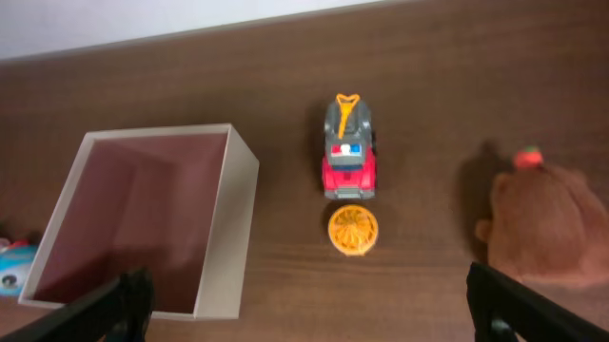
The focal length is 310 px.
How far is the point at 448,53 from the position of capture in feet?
1.42

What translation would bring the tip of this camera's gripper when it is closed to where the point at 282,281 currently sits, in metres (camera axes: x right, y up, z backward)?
(-0.022, -0.090, -0.248)

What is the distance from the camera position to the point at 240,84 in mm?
486

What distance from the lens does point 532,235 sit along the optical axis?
0.25 m

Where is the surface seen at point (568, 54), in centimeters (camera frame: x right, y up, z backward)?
(34.4, 14.9, -39.4)

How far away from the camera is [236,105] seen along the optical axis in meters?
0.47

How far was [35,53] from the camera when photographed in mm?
635

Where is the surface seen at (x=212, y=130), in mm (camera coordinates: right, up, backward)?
(-99, 44, -345)

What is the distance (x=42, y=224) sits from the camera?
0.44 metres

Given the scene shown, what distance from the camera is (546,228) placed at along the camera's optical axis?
0.24 meters

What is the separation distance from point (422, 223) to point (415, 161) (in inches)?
3.02

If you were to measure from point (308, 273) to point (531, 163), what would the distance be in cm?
25.0

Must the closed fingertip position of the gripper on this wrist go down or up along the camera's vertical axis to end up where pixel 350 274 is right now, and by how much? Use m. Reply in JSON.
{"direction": "down", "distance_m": 0.078}

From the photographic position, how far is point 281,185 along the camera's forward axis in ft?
1.29

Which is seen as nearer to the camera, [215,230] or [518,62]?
[215,230]

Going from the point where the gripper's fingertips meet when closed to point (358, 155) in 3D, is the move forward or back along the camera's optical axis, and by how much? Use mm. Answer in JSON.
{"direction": "forward", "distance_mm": 219}

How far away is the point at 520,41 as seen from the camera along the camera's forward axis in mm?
417

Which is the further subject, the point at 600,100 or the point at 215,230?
the point at 600,100

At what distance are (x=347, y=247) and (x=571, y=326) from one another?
265mm

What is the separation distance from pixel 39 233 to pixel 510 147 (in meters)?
0.64

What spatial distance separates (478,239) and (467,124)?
0.14 meters

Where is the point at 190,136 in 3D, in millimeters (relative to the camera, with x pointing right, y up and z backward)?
(-129, 39, -358)

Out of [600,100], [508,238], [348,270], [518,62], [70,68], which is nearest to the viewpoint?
[508,238]

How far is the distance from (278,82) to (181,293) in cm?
31.9

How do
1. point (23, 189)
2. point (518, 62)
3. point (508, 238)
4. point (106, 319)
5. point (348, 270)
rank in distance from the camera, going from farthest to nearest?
point (23, 189)
point (518, 62)
point (348, 270)
point (508, 238)
point (106, 319)

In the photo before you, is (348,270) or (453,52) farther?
(453,52)

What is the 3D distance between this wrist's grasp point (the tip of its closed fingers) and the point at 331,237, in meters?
0.24
